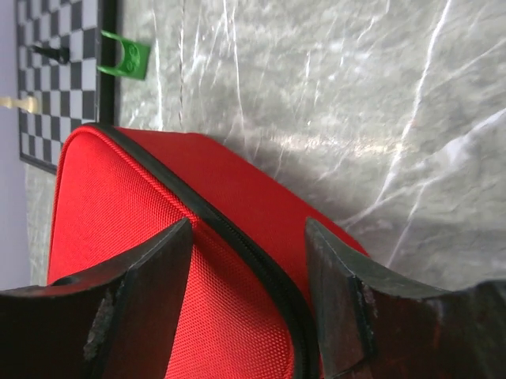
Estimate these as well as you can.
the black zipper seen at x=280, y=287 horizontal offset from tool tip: Right by 14 millimetres.
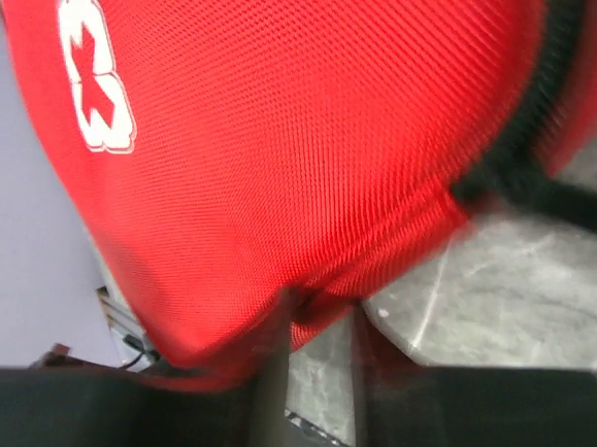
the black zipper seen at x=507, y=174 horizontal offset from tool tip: Right by 46 millimetres.
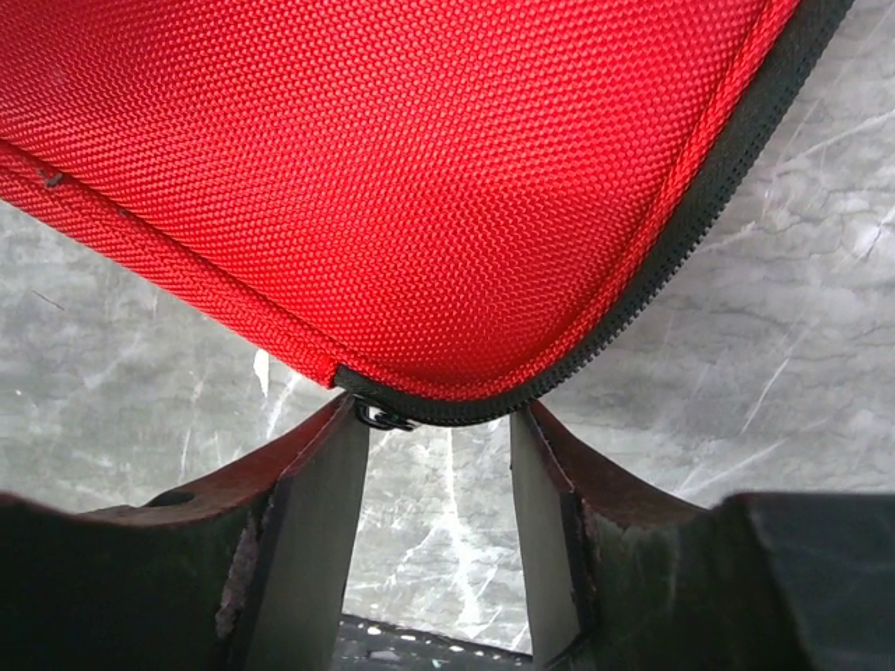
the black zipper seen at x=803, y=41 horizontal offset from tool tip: Right by 64 millimetres.
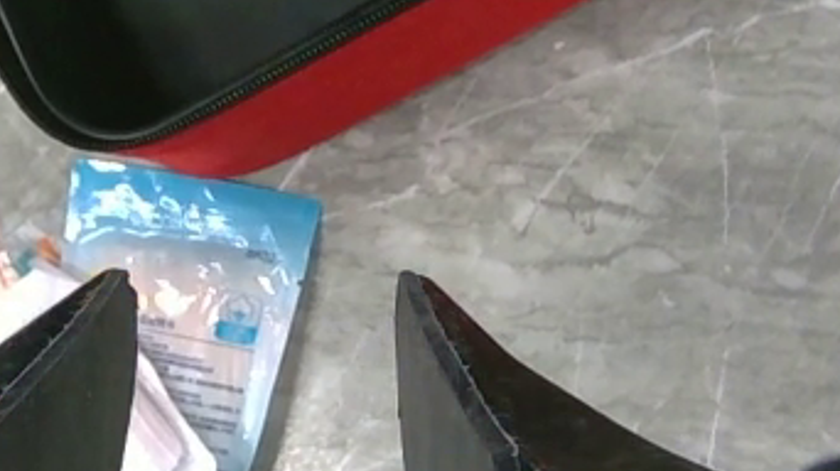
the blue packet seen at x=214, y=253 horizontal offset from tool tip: Left by 24 millimetres.
